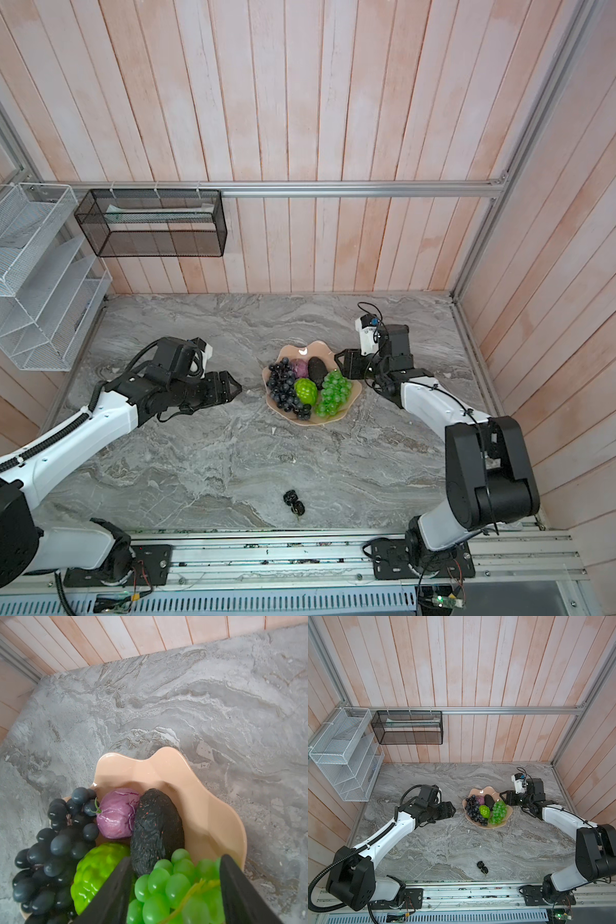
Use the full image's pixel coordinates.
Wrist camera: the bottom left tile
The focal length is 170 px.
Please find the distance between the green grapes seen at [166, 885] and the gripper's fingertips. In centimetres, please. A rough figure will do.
4

